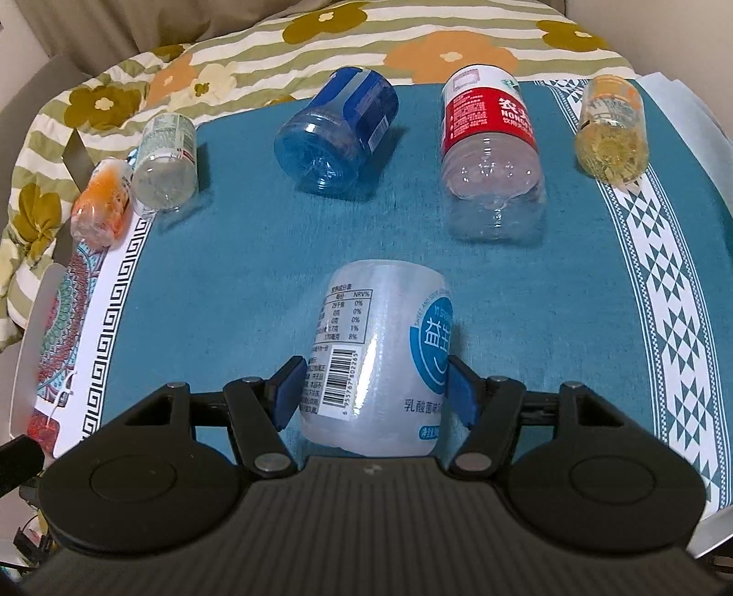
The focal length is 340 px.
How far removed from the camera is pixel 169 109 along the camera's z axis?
77.5cm

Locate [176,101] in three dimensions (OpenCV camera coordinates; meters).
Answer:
(-0.583, -0.556, 0.792)

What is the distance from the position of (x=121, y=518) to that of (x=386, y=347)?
9.6 centimetres

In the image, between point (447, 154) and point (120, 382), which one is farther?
point (120, 382)

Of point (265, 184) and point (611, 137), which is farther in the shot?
point (265, 184)

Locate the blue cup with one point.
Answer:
(336, 137)

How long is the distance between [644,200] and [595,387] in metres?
0.16

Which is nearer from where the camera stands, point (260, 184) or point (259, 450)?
point (259, 450)

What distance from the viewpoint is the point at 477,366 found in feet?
0.57

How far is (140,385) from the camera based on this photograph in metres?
0.20

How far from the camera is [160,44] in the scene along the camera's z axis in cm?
101.0

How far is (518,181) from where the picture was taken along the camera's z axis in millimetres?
174

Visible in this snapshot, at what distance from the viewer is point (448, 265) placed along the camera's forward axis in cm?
20.4

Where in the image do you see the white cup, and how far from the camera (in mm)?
(380, 348), 116 mm

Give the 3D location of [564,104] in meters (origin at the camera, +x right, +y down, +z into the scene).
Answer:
(0.185, -0.174, 0.253)

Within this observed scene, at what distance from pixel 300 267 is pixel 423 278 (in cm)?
11.5

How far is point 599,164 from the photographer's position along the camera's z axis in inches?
7.87

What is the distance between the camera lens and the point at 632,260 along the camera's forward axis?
0.18 metres

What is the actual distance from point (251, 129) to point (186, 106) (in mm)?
695
